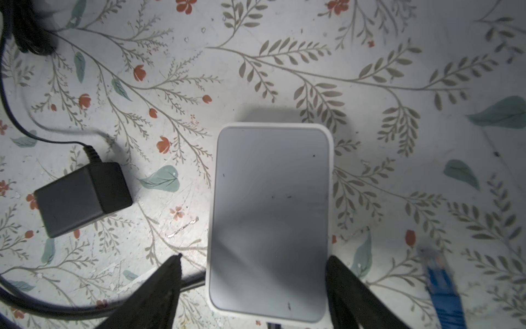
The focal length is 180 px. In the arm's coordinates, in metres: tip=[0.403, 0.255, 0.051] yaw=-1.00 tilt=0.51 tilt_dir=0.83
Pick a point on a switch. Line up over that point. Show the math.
Switch: pixel (270, 222)
Spot straight below the gripper: (253, 258)
Offset right in the image: about 0.009 m
Offset up in the image: about 0.018 m
Image right, in the arm's axes = (cos(yaw), sin(yaw)) = (cos(-1.00), sin(-1.00)) = (0.540, -0.841)
Image up, in the arm's axes = (-sin(yaw), cos(yaw)) = (0.841, 0.540)
Move = offset right * image right + offset up * image up = 0.009 * (0.540, -0.841) + 0.018 * (0.841, 0.540) = (0.020, 0.002) m
New position = tip + move = (0.403, 0.255) + (0.020, 0.002) = (0.423, 0.257) m
Distance to move = sqrt(0.020^2 + 0.002^2) = 0.02010 m
Lined up before the move (within 0.02 m)? 0.02010 >= 0.02, so no
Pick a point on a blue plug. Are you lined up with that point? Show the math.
Blue plug: pixel (432, 259)
Spot straight below the gripper: (253, 258)
Offset right in the image: about 0.111 m
Offset up in the image: about -0.009 m
Image right, in the arm's axes = (cos(yaw), sin(yaw)) = (cos(-1.00), sin(-1.00)) = (0.540, -0.841)
Image up, in the arm's axes = (-sin(yaw), cos(yaw)) = (0.841, 0.540)
Move = offset right * image right + offset up * image up = 0.111 * (0.540, -0.841) + (-0.009) * (0.841, 0.540) = (0.052, -0.098) m
New position = tip + move = (0.403, 0.255) + (0.052, -0.098) = (0.455, 0.157) m
Distance to move = sqrt(0.052^2 + (-0.098)^2) = 0.111 m
Lined up (within 0.02 m)? 0.111 >= 0.02, so no
